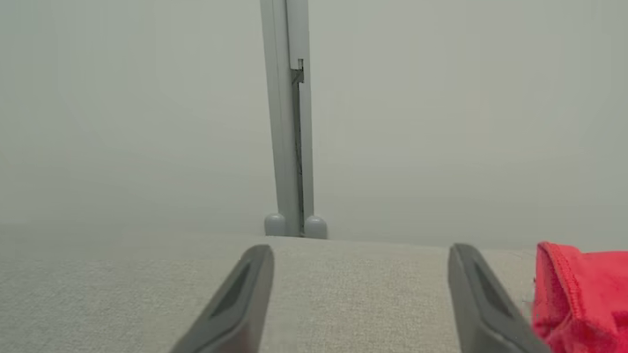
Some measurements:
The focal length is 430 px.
How far back from the lens is pixel x=202, y=81?
Answer: It's roughly 73.4 cm from the lens.
Work out which of pixel x=549, y=298 and pixel x=264, y=35 is closer to the camera.
Answer: The nearer one is pixel x=549, y=298.
Which lies at a shorter distance from the camera: pixel x=376, y=246 or pixel x=606, y=171?
Answer: Closer: pixel x=376, y=246
Straight-line distance, pixel x=394, y=350 to pixel x=609, y=107?
Answer: Around 56.5 cm, point to point.
camera to pixel x=609, y=107 distance pls
Answer: 62.1 cm, roughly.
Please report the distance between the lens and pixel x=394, y=350.
Answer: It's about 27.5 cm away.
